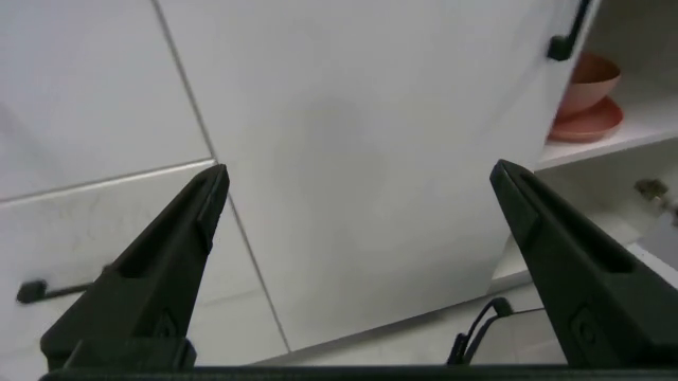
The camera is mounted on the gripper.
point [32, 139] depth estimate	267 millimeters.
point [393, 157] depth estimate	373 millimeters.
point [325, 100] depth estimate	307 millimeters.
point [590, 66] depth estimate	554 millimeters.
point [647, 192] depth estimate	670 millimeters.
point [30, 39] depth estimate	227 millimeters.
